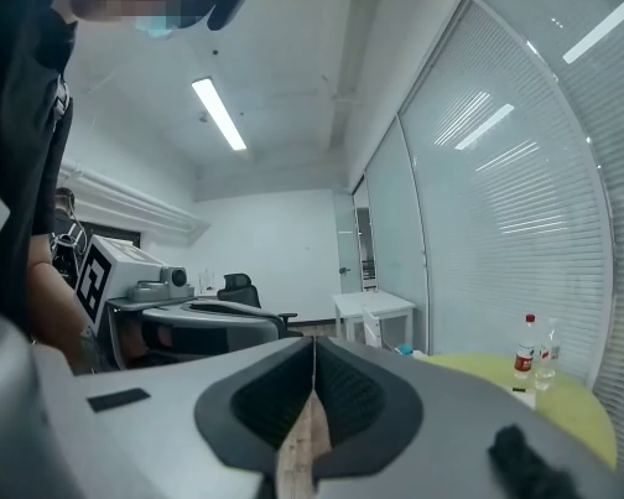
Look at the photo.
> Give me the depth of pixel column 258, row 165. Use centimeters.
~340.4 centimeters
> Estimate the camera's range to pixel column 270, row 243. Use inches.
~131.1 inches
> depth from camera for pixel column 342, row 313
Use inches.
~56.5 inches
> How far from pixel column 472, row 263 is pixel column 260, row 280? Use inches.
~121.4 inches
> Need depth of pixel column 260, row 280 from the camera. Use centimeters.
~328.9 centimeters
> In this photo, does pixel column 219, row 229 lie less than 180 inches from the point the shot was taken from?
Yep
